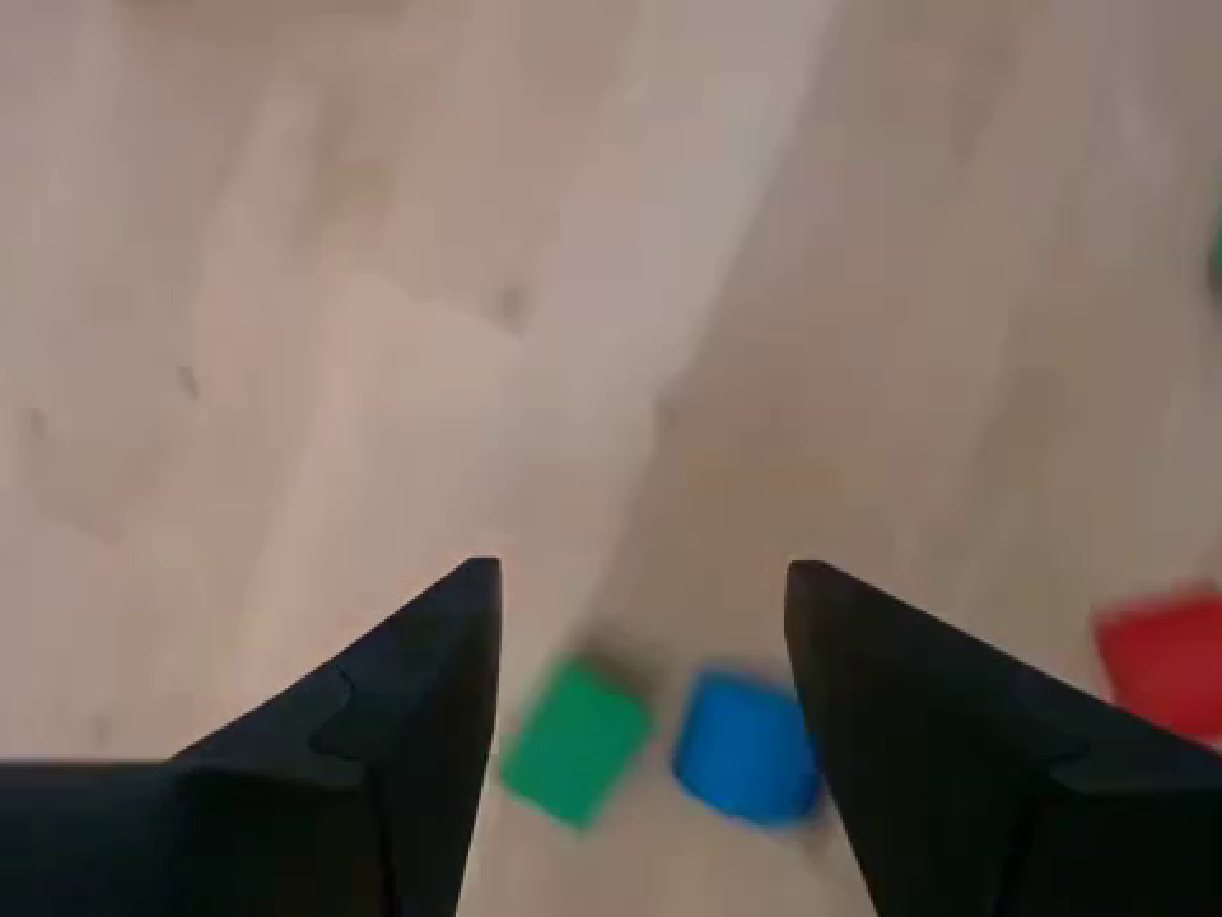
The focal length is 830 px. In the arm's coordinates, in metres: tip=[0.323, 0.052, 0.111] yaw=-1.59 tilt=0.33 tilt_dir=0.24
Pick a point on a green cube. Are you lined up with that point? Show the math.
Green cube: at (574, 739)
Spot straight below the gripper: (643, 524)
Offset right in the image ≈ -0.017 m
Offset up in the image ≈ -0.054 m
Image right, in the arm's axes = (cos(yaw), sin(yaw)) = (cos(-1.59), sin(-1.59)) = (-0.019, -1.000)
Image up, in the arm's axes = (-sin(yaw), cos(yaw)) = (1.000, -0.019)
Move = offset right · image right + offset up · image up = -0.017 · (-0.019, -1.000) + (-0.054) · (1.000, -0.019) = (-0.054, 0.018) m
New position = tip + move = (0.323, 0.052) + (-0.054, 0.018) = (0.269, 0.070) m
Length of the move = √((-0.054)² + 0.018²) = 0.057 m
Lined up (within 0.02 m)? 0.057 ≥ 0.02, so no
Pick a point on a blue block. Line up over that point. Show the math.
Blue block: at (747, 747)
Spot straight below the gripper: (643, 524)
Offset right in the image ≈ 0.027 m
Offset up in the image ≈ -0.054 m
Image right, in the arm's axes = (cos(yaw), sin(yaw)) = (cos(-1.59), sin(-1.59)) = (-0.019, -1.000)
Image up, in the arm's axes = (-sin(yaw), cos(yaw)) = (1.000, -0.019)
Move = offset right · image right + offset up · image up = 0.027 · (-0.019, -1.000) + (-0.054) · (1.000, -0.019) = (-0.055, -0.026) m
New position = tip + move = (0.323, 0.052) + (-0.055, -0.026) = (0.268, 0.026) m
Length of the move = √((-0.055)² + (-0.026)²) = 0.061 m
Lined up before moving (within 0.02 m)? 0.061 ≥ 0.02, so no
